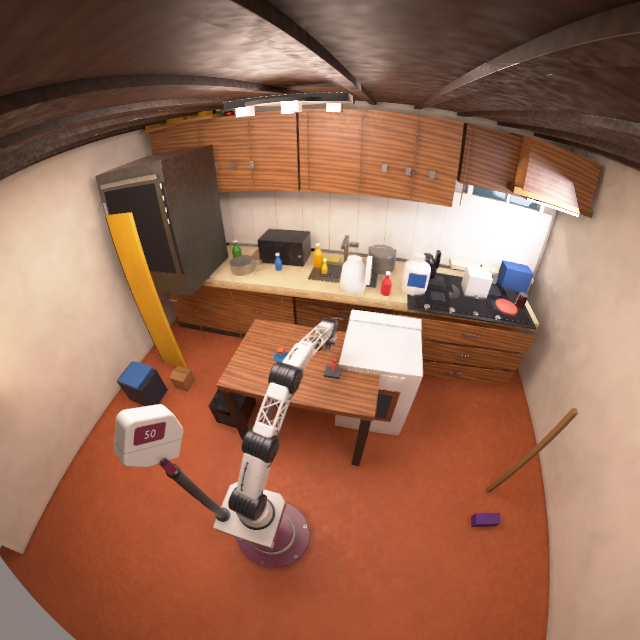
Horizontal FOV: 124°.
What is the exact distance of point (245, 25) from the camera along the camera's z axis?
23.0 centimetres

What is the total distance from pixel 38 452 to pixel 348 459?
2937 millimetres

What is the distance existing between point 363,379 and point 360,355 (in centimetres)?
19.7

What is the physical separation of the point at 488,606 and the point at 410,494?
123.3 centimetres

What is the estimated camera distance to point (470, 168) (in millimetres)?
1990

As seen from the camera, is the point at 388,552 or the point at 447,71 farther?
the point at 388,552

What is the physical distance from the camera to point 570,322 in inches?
80.90

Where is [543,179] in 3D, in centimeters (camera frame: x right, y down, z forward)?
(177.2, -111.4, 167.6)

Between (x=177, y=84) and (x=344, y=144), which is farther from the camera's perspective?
(x=344, y=144)

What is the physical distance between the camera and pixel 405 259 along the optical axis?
10.400ft

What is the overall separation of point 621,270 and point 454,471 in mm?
2172

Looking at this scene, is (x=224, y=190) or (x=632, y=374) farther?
(x=224, y=190)

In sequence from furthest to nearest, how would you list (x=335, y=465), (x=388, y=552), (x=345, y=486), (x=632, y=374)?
(x=335, y=465), (x=345, y=486), (x=388, y=552), (x=632, y=374)

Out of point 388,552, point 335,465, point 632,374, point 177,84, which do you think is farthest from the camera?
point 335,465

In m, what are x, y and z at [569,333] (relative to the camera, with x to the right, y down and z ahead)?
(2.324, 0.126, 2.054)

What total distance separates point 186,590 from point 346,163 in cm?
364.2

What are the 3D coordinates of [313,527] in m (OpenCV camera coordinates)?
(-0.050, 1.582, 1.863)

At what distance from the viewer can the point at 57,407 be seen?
1929 mm

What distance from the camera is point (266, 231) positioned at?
304.3 centimetres

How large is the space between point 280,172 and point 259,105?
4.310 ft

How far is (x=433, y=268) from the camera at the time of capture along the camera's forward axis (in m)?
2.636

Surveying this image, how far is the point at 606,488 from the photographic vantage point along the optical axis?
110.2cm

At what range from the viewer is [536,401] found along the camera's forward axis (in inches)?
96.52
